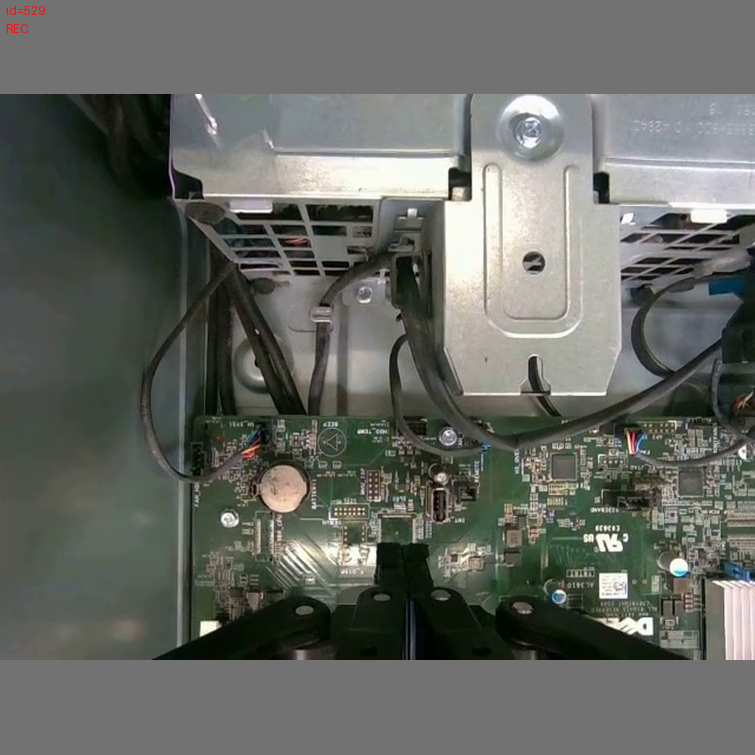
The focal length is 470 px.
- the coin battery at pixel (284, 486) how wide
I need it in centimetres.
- Something like 2.0 cm.
